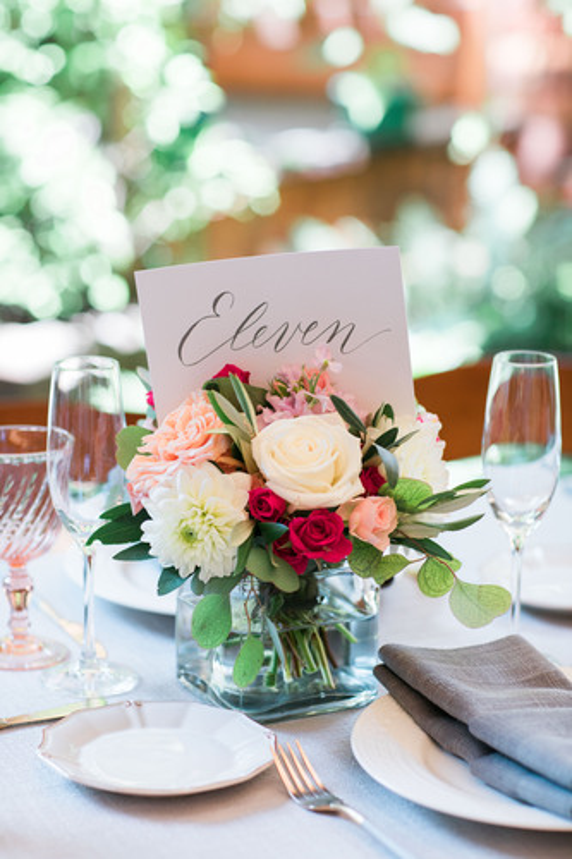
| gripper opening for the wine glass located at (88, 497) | 0.045 m |
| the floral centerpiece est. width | 0.236 m |
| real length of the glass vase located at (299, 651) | 0.128 m |
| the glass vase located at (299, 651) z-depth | 1.160 m |
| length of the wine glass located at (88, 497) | 0.221 m |
